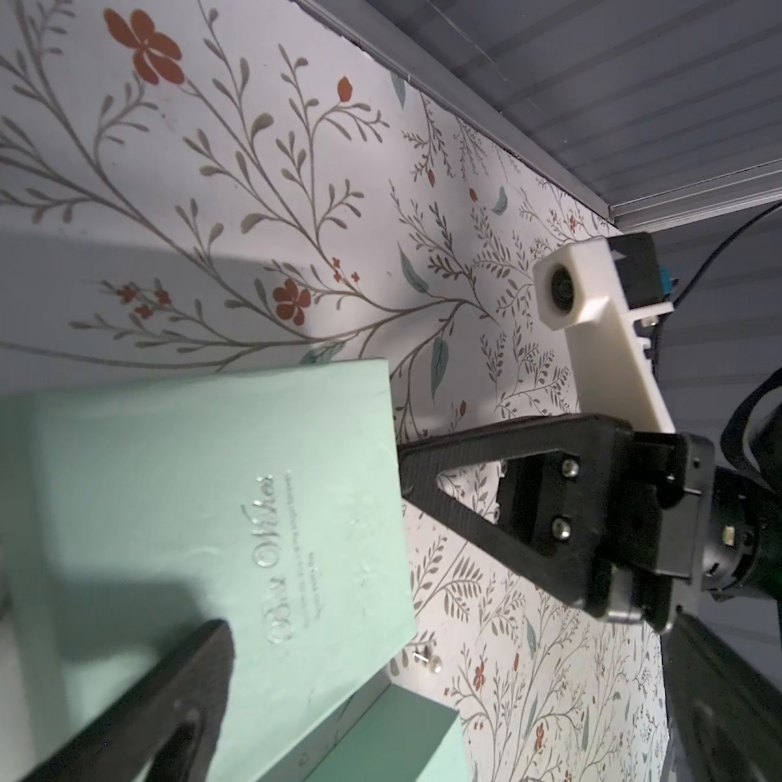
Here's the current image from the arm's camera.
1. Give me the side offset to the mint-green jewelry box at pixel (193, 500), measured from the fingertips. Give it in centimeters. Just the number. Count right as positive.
-5.5
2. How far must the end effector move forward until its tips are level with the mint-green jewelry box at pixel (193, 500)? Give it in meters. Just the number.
0.013
